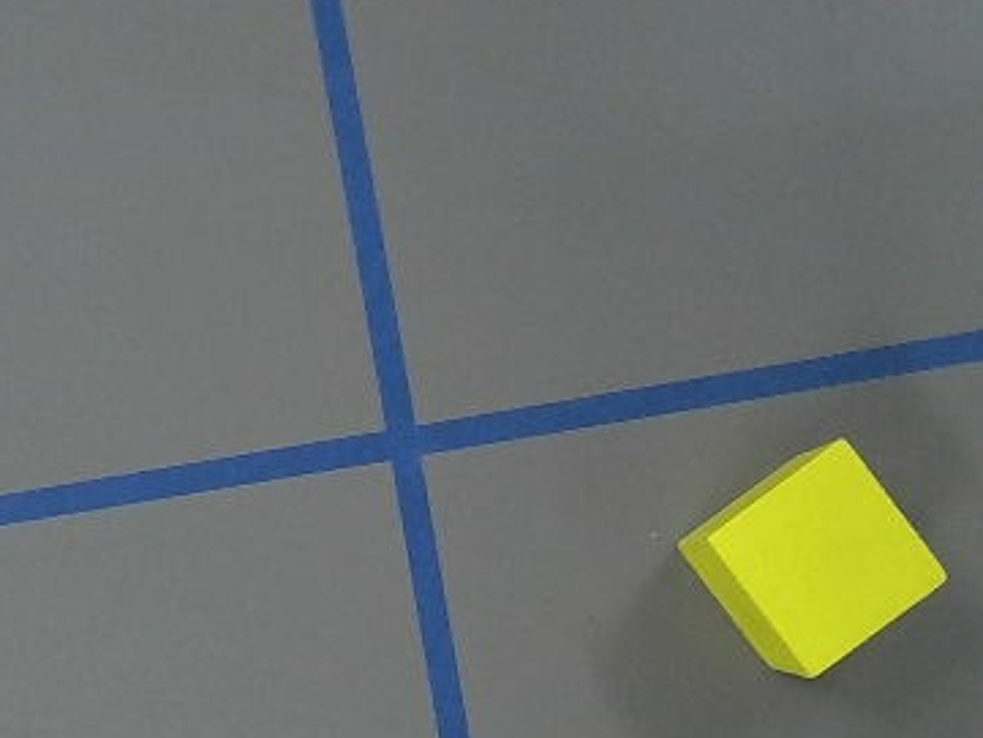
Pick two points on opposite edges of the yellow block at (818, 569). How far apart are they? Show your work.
Real size ≈ 5.6 cm
Opposite edges: (757, 486), (870, 639)
Size in pixels = √((870 - 757)² + (639 - 486)²) = 190 px
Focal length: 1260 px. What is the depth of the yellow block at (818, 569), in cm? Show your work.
Distance = focal length × real size / size in pixels = 1260 × 5.6 / 190 = 37.1 cm
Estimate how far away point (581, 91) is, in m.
0.425
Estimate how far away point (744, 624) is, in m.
0.407
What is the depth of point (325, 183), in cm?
42.7
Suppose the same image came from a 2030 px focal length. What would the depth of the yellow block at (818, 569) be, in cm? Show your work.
Distance = focal length × real size / size in pixels = 2030 × 5.6 / 190 = 59.8 cm
